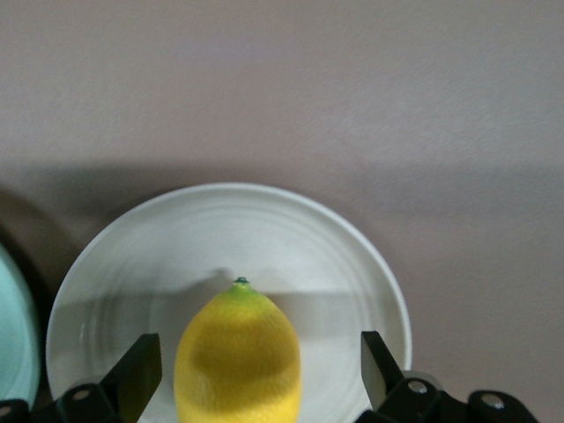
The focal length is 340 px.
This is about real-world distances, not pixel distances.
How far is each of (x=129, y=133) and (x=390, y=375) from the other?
0.17m

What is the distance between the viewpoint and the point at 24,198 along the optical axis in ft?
0.62

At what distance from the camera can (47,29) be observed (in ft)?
0.58

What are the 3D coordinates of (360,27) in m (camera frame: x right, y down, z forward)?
(0.042, -0.101, 0.184)

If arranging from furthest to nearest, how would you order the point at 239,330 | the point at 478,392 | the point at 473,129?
the point at 473,129 → the point at 239,330 → the point at 478,392

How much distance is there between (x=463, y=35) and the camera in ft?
0.61

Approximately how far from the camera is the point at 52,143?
0.606 ft

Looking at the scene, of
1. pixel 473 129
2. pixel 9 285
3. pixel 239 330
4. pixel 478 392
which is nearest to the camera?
pixel 478 392

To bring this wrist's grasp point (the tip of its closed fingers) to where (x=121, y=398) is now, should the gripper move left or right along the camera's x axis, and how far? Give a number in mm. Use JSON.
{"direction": "left", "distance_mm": 44}

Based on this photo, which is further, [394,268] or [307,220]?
[394,268]

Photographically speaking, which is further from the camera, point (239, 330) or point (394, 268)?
point (394, 268)

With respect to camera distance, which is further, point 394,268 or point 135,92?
point 394,268

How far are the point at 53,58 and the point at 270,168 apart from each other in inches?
5.06

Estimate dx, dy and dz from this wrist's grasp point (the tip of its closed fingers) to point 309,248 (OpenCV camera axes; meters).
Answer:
(0.025, -0.040, 0.026)

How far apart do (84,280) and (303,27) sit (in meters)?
0.17

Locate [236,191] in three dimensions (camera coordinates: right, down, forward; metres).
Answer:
(-0.025, -0.011, 0.176)

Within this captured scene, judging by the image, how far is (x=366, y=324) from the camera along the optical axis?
198 millimetres

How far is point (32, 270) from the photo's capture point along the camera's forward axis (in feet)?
0.64

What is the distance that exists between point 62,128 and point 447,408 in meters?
0.22

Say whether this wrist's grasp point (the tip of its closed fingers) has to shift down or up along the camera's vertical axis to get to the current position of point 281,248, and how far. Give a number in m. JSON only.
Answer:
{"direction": "up", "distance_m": 0.040}

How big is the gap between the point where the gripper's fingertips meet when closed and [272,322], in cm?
1.5

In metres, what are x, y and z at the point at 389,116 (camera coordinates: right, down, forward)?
(0.059, -0.054, 0.192)

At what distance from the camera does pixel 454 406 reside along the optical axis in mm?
101

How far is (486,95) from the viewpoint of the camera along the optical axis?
0.19m

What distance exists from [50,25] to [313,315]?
0.691ft

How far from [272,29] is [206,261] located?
0.429 feet

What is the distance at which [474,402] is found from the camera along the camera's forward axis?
96mm
